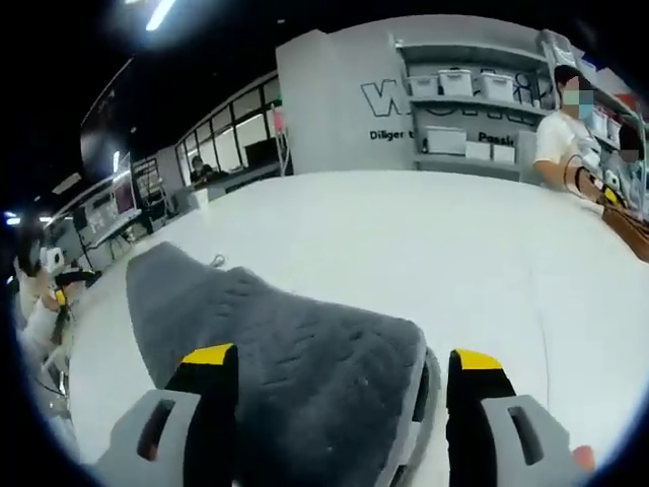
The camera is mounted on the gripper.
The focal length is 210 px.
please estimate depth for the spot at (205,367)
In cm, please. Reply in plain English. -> From where the picture was taken, the spot at (205,367) is about 7.3 cm away.
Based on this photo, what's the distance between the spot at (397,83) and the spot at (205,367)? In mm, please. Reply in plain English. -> The actual distance between the spot at (397,83) and the spot at (205,367) is close to 2758 mm.
